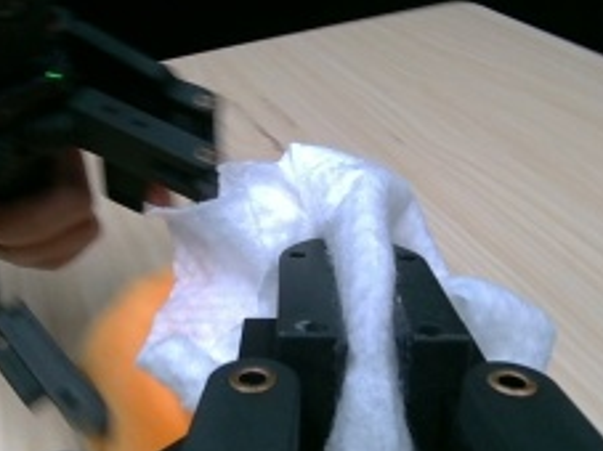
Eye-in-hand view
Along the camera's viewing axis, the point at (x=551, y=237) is 33.5 centimeters out.
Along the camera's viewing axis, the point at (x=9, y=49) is 16.8 centimeters out.
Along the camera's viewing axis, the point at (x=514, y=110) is 46.0 centimeters out.
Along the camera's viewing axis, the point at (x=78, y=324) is 28.1 centimeters out.
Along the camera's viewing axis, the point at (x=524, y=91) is 48.6 centimeters out.
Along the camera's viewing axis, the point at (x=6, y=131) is 17.0 centimeters out.
